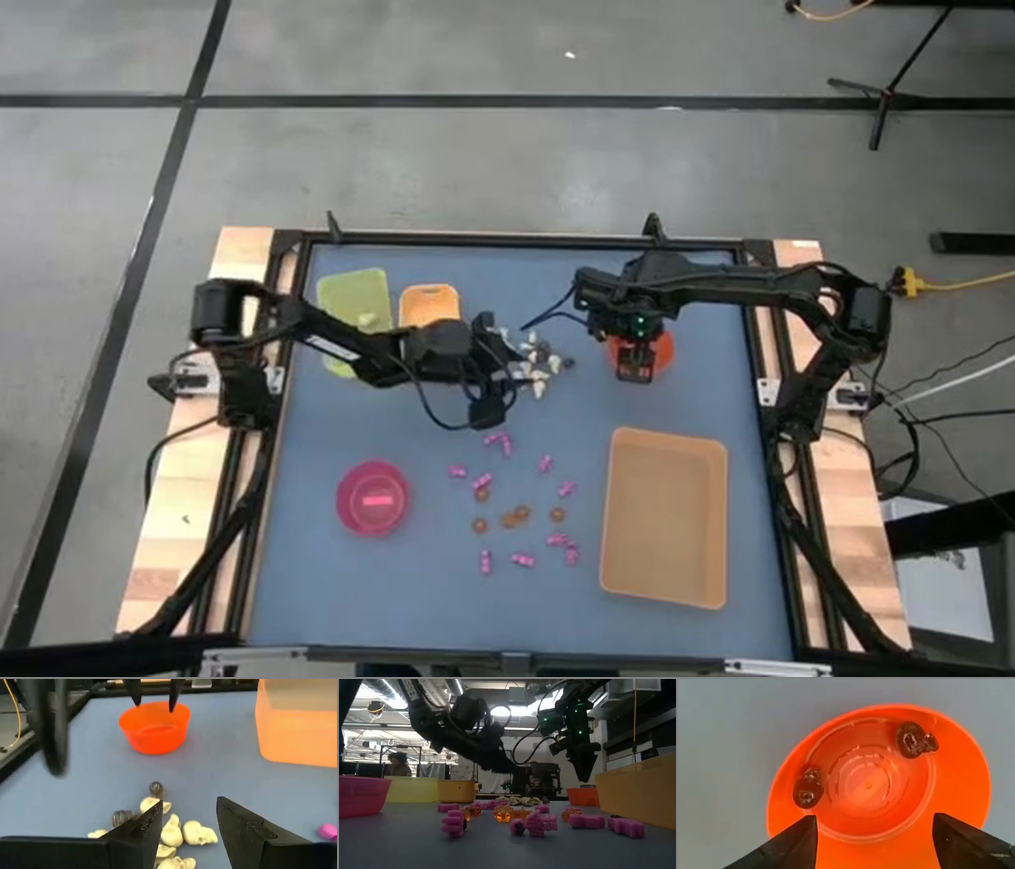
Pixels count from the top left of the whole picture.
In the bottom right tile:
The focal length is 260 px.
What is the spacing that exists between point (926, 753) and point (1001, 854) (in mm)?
103

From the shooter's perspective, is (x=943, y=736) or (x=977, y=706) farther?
(x=977, y=706)

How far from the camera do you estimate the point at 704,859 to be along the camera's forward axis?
0.588 ft

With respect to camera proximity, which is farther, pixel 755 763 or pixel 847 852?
pixel 847 852

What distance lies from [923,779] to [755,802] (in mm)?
113

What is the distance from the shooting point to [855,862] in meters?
0.173

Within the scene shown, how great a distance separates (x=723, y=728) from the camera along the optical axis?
0.485ft

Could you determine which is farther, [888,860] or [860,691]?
[888,860]

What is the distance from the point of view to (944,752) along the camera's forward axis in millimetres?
148

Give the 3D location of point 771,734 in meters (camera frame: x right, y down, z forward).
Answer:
(-0.044, -0.023, 0.152)

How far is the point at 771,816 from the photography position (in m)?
0.126

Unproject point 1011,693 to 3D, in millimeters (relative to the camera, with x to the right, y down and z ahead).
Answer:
(103, -50, 160)

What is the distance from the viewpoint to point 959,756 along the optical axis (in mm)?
138

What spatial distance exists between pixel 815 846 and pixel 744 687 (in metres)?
0.096

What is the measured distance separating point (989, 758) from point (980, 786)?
5.1 centimetres

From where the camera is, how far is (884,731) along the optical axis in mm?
157

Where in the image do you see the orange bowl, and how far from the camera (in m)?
(879, 795), 0.174 m

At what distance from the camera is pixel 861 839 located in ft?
0.604
